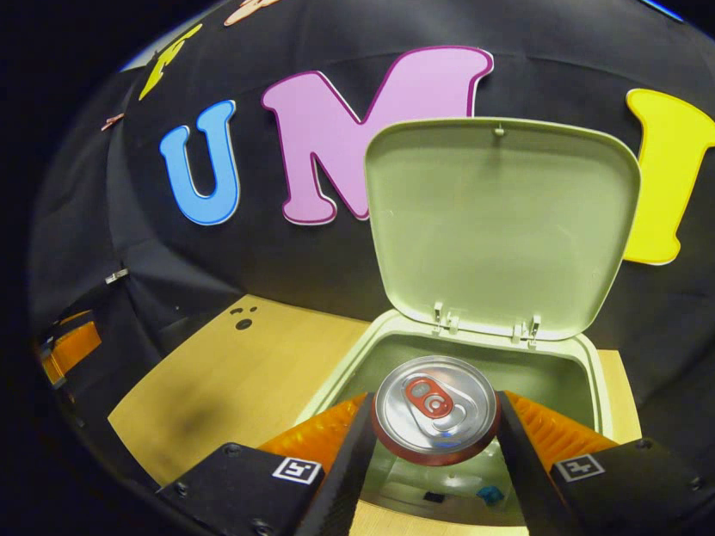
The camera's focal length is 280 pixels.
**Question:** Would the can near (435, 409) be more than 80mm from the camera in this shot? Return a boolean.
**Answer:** true

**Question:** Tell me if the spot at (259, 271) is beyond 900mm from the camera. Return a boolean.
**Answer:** false

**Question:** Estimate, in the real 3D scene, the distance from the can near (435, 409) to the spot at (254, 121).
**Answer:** 512mm

